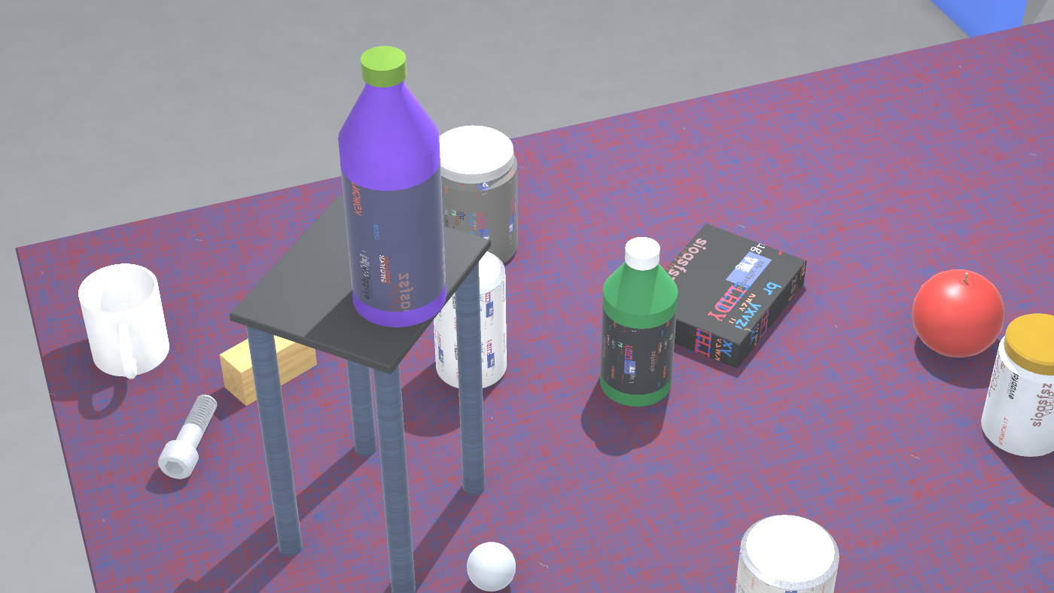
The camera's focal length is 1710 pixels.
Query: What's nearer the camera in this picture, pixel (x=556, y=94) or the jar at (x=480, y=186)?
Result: jar at (x=480, y=186)
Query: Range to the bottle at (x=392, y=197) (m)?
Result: 1.16
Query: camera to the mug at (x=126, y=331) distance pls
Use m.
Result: 1.54
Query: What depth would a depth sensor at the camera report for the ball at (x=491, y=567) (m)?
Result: 1.37
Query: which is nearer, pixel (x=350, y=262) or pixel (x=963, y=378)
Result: pixel (x=350, y=262)
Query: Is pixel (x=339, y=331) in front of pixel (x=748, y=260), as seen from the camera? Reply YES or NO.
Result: YES.
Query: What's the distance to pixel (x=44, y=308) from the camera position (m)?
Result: 1.66
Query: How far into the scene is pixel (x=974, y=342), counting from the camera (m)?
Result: 1.56
